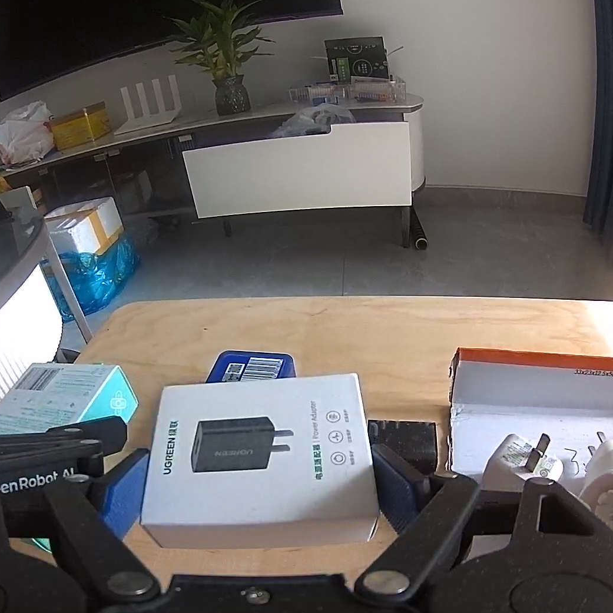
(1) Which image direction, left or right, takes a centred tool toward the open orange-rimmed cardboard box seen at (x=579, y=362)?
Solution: right
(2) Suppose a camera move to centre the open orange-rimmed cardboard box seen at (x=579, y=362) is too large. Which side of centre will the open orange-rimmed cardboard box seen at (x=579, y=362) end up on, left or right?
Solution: left
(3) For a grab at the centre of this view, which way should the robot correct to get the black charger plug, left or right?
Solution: right
